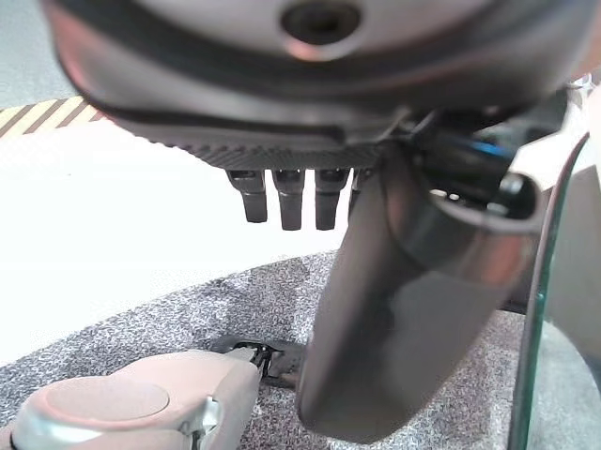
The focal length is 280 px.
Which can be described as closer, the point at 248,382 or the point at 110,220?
the point at 248,382

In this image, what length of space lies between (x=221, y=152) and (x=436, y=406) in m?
0.571

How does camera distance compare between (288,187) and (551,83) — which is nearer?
(551,83)

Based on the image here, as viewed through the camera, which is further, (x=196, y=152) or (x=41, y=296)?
(x=41, y=296)

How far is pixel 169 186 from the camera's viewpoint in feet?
1.738

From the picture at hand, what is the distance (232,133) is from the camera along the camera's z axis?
58 mm

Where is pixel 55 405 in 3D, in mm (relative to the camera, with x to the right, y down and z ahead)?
(-122, 80, 132)

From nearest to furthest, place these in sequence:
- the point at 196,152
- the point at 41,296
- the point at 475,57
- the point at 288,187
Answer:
the point at 475,57 < the point at 196,152 < the point at 288,187 < the point at 41,296

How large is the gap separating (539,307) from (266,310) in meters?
0.381

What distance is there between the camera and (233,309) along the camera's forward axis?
472mm

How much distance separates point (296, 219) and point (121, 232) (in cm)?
44.7

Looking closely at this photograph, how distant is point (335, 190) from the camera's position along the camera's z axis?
0.153 metres

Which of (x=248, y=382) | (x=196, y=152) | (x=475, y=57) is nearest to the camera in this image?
(x=475, y=57)

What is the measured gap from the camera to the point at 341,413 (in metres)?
0.072

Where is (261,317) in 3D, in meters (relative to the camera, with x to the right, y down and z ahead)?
(-0.088, 0.135, 0.474)

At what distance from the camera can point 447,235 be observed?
0.048 meters

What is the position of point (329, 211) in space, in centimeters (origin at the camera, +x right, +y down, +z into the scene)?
(0.9, -1.6, 17.5)

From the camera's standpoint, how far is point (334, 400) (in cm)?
6.8

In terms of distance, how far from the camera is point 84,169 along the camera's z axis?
521 millimetres

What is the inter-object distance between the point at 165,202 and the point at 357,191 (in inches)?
18.71

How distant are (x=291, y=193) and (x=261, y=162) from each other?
0.232 ft

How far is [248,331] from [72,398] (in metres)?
0.332

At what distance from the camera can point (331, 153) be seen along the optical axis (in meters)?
0.068
